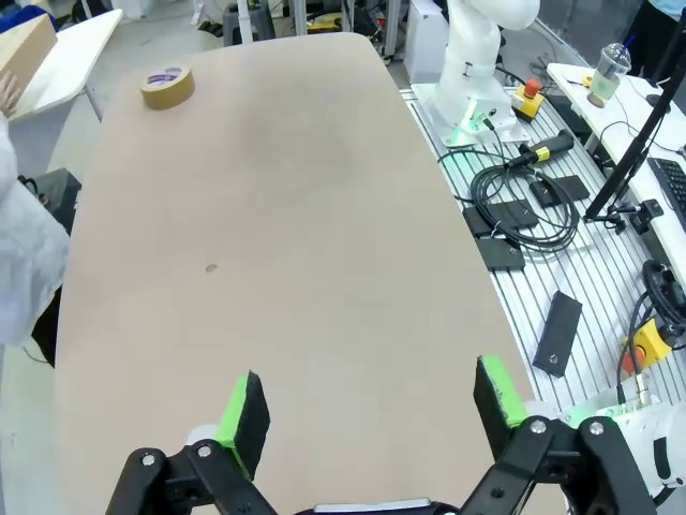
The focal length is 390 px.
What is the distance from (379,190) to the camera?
0.56 metres

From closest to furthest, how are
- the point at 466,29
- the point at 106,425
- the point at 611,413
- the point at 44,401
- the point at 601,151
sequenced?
the point at 106,425, the point at 611,413, the point at 466,29, the point at 601,151, the point at 44,401

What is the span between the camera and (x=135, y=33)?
8.347 ft

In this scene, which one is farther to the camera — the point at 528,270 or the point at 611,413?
the point at 528,270

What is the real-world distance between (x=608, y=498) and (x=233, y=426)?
105mm

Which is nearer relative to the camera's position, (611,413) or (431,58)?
(611,413)

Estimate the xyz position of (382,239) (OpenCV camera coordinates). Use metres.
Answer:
(0.044, -0.048, 0.517)

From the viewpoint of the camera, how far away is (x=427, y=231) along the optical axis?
0.53 meters

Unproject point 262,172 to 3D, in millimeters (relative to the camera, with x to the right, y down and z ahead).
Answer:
(-132, -157, 564)

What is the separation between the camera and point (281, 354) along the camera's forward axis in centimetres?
43.3

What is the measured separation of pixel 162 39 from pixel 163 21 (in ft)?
1.36

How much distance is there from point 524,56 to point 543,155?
2.20m

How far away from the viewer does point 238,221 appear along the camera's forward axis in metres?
0.52

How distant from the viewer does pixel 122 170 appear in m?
0.56

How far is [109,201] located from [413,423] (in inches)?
21.39

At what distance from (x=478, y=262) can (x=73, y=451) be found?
581 millimetres

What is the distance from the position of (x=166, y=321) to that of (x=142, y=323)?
35 millimetres

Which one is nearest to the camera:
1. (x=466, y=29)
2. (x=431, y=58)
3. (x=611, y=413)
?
(x=611, y=413)

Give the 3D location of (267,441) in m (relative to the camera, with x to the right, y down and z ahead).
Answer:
(-0.088, 0.179, 0.386)

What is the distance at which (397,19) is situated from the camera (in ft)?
6.17

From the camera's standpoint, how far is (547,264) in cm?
66.9

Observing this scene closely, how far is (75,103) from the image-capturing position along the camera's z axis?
202.7 centimetres

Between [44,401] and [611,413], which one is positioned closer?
[611,413]
